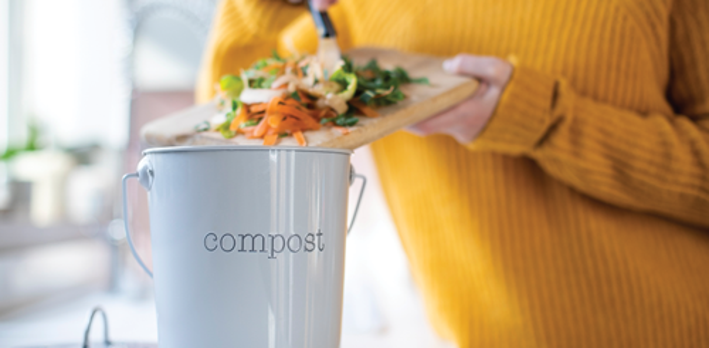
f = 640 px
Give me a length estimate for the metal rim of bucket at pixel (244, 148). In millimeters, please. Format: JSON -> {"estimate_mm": 156}
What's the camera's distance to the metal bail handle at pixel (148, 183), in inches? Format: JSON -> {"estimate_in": 19.8}
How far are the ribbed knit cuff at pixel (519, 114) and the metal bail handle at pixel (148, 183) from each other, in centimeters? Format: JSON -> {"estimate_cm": 42.1}
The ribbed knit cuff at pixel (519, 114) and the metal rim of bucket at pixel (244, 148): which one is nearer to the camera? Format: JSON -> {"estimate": "metal rim of bucket"}
